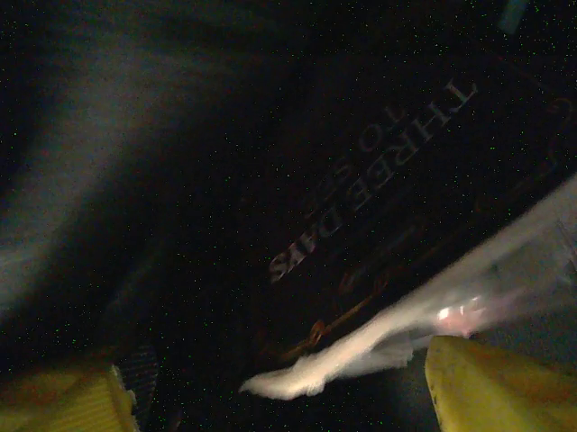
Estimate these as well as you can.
**Question:** Estimate depth: pixel (450, 414). Report lengths in centimeters. Format: JSON
**Answer:** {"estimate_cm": 8.1}

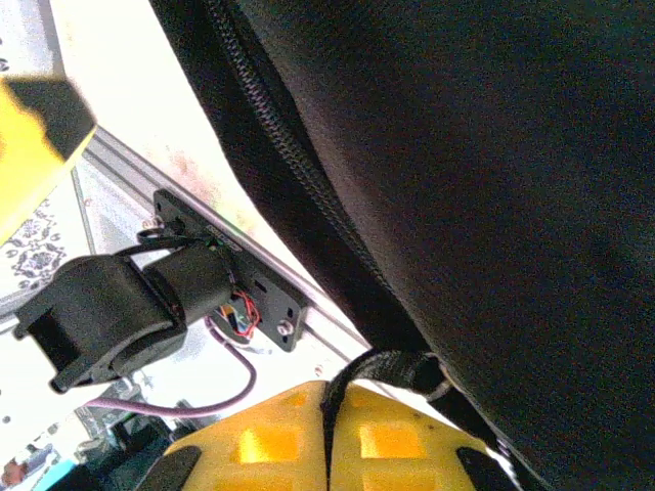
**Question:** Estimate depth: pixel (147, 389). Report lengths in centimeters. Format: JSON
**Answer:** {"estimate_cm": 76.1}

